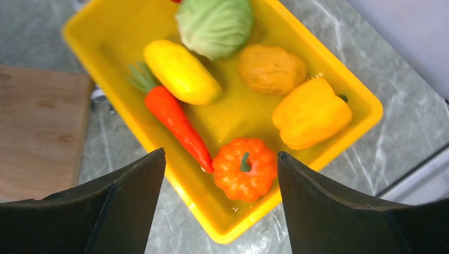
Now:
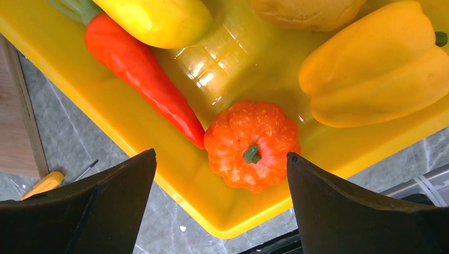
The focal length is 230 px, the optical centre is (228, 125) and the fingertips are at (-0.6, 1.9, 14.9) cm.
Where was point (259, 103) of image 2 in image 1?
[249, 137]
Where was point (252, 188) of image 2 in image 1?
[245, 194]
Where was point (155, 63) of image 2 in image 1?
[184, 114]
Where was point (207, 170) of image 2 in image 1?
[211, 193]
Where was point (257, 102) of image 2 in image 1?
[247, 137]
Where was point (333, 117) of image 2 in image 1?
[294, 139]
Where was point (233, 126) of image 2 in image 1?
[233, 146]
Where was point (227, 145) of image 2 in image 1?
[229, 159]
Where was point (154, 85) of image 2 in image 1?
[182, 126]
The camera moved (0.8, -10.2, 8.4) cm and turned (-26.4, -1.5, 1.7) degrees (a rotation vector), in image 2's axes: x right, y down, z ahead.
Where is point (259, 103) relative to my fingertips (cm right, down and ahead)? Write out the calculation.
In image 1: (249, 137)
Lens distortion: small
With the camera's turn undone = (249, 137) rotated by (26.4, 1.5, -1.7) degrees = (256, 24)
Shift in y = 24 - 103 = -79 px
Pixels from centre = 24 - 125 = -101 px
Depth = (focal length * move down - pixels from centre * move ahead) / shift = (230 * (-10.2) - (-101) * 8.4) / (-79) = (-2346 - (-848.4)) / (-79) = -1497.6 / (-79) = 19.0 cm
Right of the camera = (x - centre x) * depth / focal length = (259 - 228) * 19.0 / 230 = 2.6 cm
Down from the camera = (y - centre y) * depth / focal length = (103 - 125) * 19.0 / 230 = -1.8 cm
From the fingertips = (right, down, depth) - fingertips = (2.6, -1.8, 19.0) - (-0.6, 1.9, 14.9) = (3.2, -3.7, 4.1) cm
Between the fingers? no
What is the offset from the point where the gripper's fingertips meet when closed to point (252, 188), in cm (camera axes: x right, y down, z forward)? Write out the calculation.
In image 1: (245, 194)
Lens distortion: small
With the camera's turn undone = (245, 194) rotated by (26.4, 1.5, -1.7) degrees = (251, 85)
Shift in y = 85 - 188 = -103 px
Pixels from centre = 85 - 125 = -40 px
Depth = (focal length * move down - pixels from centre * move ahead) / shift = (230 * (-10.2) - (-40) * 8.4) / (-103) = (-2346 - (-336)) / (-103) = -2010 / (-103) = 19.5 cm
Right of the camera = (x - centre x) * depth / focal length = (252 - 228) * 19.5 / 230 = 2.0 cm
Down from the camera = (y - centre y) * depth / focal length = (188 - 125) * 19.5 / 230 = 5.3 cm
From the fingertips = (right, down, depth) - fingertips = (2.0, 5.3, 19.5) - (-0.6, 1.9, 14.9) = (2.6, 3.4, 4.6) cm
Between the fingers? no
